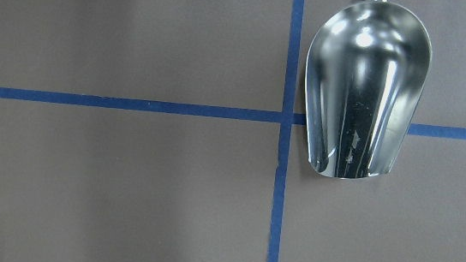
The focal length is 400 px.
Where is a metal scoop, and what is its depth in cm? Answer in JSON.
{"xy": [367, 62], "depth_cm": 31.8}
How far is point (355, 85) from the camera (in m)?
0.323
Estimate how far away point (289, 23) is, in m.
0.357
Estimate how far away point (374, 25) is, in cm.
31.3
